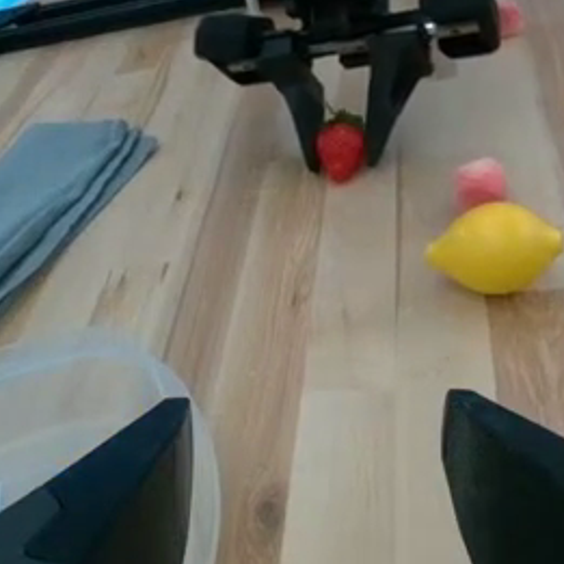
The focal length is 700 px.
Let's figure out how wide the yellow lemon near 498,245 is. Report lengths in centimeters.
4.7
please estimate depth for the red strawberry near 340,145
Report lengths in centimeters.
44.1
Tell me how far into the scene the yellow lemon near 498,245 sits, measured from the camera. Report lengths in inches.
12.8
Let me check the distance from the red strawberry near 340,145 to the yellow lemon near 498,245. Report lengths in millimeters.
148
